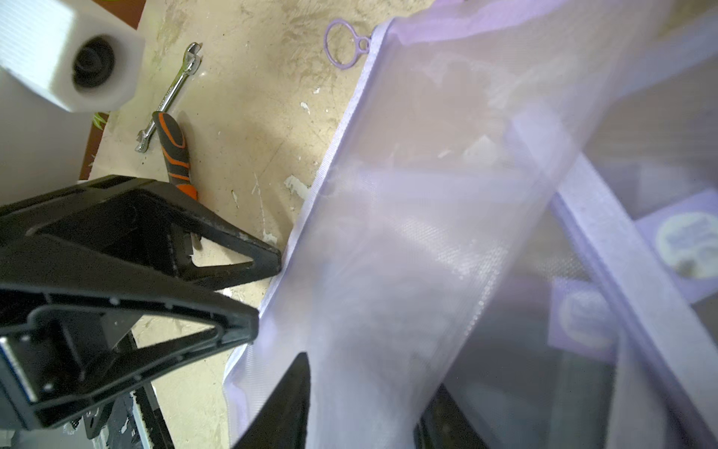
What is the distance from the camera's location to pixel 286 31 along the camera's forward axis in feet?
0.641

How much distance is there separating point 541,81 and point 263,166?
0.555 ft

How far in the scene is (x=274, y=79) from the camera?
19.5cm

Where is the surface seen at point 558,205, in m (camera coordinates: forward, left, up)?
(0.073, -0.058, 0.005)

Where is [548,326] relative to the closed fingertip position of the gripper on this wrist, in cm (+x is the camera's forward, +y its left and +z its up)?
(-1.4, -6.1, 2.0)

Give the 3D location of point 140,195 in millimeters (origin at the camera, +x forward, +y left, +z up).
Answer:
(130, 112, 13)

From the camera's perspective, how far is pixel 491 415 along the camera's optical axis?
0.285ft

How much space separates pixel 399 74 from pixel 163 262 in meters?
0.166

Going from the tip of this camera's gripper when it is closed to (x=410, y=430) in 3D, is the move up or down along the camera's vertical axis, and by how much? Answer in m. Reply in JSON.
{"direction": "down", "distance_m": 0.028}

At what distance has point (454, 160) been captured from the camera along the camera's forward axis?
0.374ft

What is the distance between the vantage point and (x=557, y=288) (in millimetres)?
81

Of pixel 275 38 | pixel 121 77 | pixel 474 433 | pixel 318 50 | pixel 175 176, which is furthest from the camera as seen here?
pixel 175 176

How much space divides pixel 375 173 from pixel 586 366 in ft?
0.346

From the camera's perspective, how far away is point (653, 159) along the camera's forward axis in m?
0.067

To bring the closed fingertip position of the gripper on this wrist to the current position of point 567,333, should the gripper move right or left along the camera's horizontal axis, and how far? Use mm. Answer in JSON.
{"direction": "right", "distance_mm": 64}

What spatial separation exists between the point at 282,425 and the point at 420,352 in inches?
2.54

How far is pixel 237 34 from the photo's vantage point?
0.235 metres

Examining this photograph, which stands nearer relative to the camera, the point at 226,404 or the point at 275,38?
the point at 226,404

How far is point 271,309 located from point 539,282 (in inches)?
5.64

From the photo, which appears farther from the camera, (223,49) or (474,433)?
(223,49)

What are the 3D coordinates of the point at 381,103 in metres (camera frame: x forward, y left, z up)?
(0.140, -0.013, 0.062)

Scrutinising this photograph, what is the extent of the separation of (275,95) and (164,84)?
8.87 inches

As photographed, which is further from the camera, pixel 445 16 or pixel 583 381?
pixel 445 16

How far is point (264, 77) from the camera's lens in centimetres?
20.2

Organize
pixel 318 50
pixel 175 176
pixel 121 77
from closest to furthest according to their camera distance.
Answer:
pixel 121 77
pixel 318 50
pixel 175 176

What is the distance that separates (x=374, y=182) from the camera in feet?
0.438

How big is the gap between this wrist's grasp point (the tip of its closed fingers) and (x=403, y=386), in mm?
30
